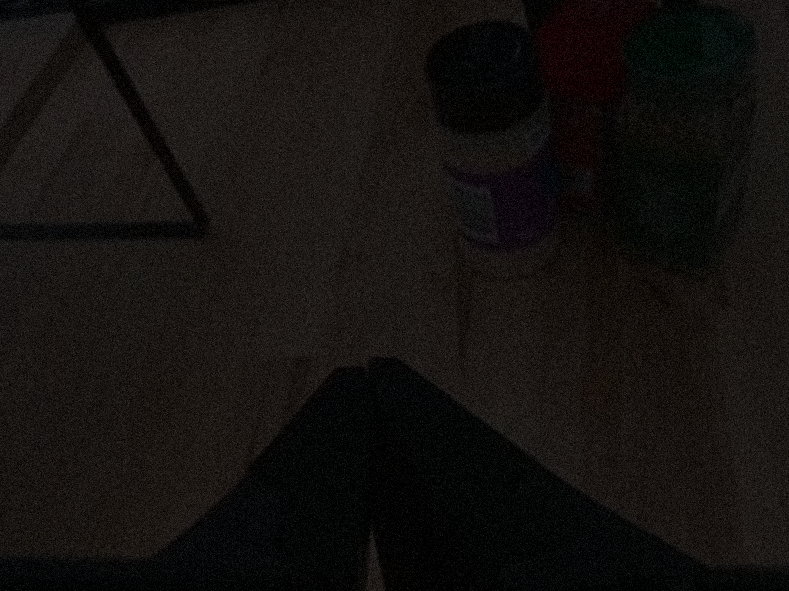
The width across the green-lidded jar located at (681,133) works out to 5.0 centimetres.
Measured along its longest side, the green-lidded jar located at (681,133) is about 10.9 centimetres.
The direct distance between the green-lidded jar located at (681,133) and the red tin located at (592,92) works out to 5.1 centimetres.
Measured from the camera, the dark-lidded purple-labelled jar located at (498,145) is 32.9 centimetres away.
